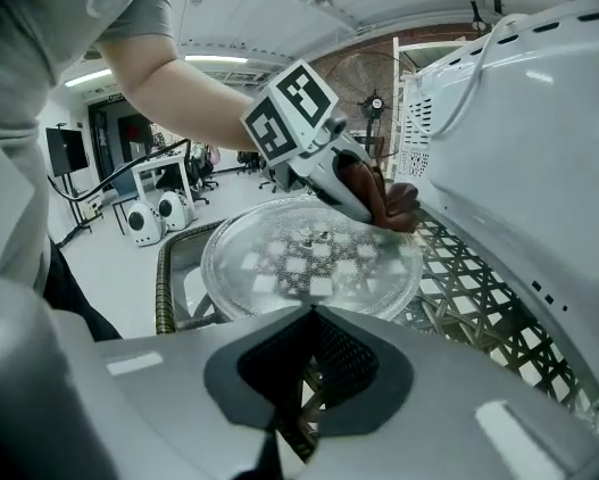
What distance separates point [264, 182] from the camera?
325.3 cm

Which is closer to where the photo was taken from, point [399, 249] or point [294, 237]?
Point [399, 249]

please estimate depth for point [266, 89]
10.9 cm

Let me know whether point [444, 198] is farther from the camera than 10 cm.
Yes

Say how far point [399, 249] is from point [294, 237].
13.3 cm

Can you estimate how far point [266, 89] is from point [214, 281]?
17.2 cm

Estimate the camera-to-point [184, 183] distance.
167.0 cm

